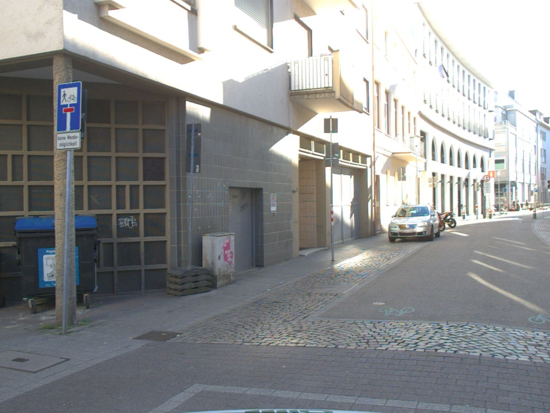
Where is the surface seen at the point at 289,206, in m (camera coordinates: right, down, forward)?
(0.42, -0.01, 15.76)

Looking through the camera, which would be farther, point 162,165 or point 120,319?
point 162,165

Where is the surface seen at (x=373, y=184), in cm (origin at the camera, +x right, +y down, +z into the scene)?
(463, -100, 2626)

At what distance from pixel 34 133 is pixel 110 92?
1.52m

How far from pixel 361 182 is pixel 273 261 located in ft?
38.7

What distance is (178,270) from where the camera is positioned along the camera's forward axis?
10157mm

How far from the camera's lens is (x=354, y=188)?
2472 centimetres

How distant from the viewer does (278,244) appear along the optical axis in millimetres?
14904

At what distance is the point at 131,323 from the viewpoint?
7833 millimetres

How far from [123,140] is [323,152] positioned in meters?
10.0

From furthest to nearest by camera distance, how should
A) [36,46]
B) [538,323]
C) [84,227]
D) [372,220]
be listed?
[372,220] → [84,227] → [36,46] → [538,323]

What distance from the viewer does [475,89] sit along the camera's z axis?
66.3 meters

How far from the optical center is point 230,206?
12986 millimetres

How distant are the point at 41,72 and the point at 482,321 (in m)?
7.63

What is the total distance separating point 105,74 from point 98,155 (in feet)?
6.28

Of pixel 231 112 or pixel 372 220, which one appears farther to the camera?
pixel 372 220

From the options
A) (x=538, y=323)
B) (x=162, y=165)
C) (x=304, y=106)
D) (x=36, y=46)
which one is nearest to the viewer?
(x=538, y=323)

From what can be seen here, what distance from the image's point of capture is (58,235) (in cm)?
863

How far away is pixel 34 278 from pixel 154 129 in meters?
3.42

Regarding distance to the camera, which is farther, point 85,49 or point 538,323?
point 85,49

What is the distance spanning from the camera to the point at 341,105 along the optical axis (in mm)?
16685

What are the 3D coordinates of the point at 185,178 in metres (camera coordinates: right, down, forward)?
(-1.72, -0.51, 10.62)

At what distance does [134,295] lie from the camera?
10006mm
